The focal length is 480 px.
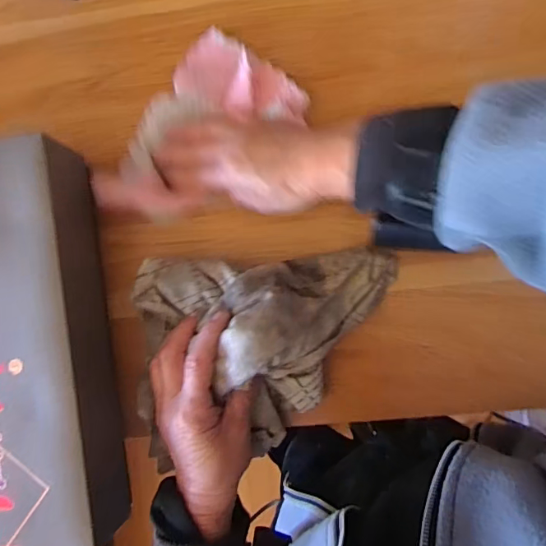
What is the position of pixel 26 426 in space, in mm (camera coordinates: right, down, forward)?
(-165, 103, 320)

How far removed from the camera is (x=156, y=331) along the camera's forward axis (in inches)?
14.75

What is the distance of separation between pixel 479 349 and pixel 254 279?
184 mm

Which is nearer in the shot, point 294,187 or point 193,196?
point 294,187

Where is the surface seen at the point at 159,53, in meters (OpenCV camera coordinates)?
(-0.098, -0.189, 0.410)

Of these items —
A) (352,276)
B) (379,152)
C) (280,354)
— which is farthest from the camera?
(352,276)

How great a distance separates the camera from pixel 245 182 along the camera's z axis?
341mm

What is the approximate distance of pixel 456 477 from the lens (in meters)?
0.261

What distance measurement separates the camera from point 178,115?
392 millimetres

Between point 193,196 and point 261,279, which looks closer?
point 261,279

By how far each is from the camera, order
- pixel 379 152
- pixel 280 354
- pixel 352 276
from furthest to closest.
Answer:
pixel 352 276 > pixel 280 354 > pixel 379 152

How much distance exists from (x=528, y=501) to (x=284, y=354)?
0.550 feet

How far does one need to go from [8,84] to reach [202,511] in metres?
0.388

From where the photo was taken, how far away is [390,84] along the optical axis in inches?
15.39

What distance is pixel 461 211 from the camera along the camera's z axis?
0.861 ft

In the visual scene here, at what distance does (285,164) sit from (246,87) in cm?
8.4

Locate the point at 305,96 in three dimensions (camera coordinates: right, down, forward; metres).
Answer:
(0.026, -0.139, 0.375)

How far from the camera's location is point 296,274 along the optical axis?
0.363 meters

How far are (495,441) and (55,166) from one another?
435 mm

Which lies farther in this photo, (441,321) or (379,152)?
(441,321)

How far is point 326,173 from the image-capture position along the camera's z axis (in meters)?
0.311

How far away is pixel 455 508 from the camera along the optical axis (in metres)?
0.242

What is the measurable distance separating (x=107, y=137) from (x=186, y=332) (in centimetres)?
18.8
